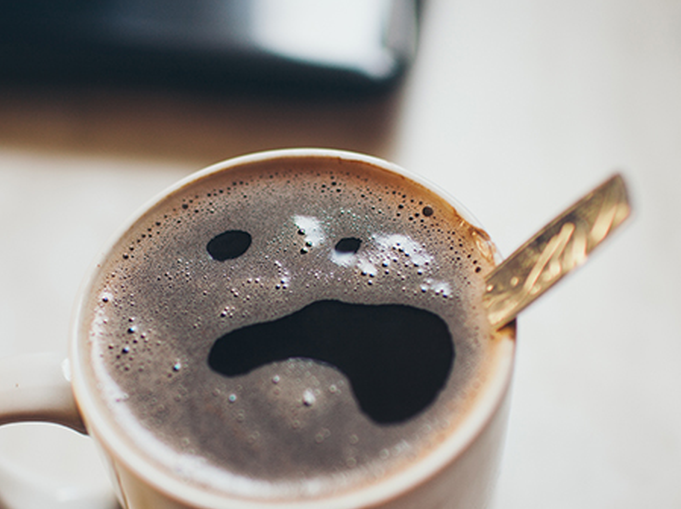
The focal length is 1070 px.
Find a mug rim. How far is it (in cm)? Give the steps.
Location: (279, 506)
Edge pixels: (70, 367), (501, 403)
Apparent span = √((501 − 70)² + (403 − 367)²) = 433 px
Real span ≈ 7.7 cm
Depth = focal length × real span / apparent span = 1070 × 7.7 / 433 = 19.0 cm
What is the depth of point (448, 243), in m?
0.221
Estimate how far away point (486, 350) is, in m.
0.204
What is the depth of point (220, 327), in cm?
21.5
